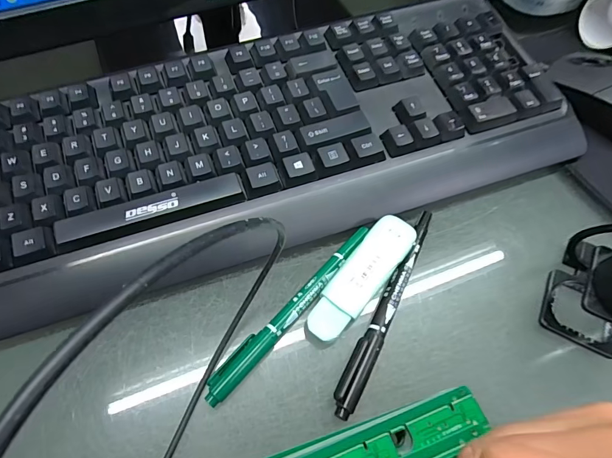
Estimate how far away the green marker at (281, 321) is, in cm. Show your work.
Edge pixels: (369, 227), (205, 401)
Physical size across the line of sight ≈ 14.0 cm
Size in pixels = √((369 − 205)² + (401 − 227)²) = 239 px
Focal length ≈ 370 px
Distance = focal length × physical size ÷ size in pixels = 370 × 14.0 ÷ 239 = 21.7 cm
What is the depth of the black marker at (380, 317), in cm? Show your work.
Edge pixels: (429, 211), (338, 416)
Physical size across the line of sight ≈ 13.2 cm
Size in pixels = √((429 − 338)² + (416 − 211)²) = 224 px
Distance = focal length × physical size ÷ size in pixels = 370 × 13.2 ÷ 224 = 21.8 cm
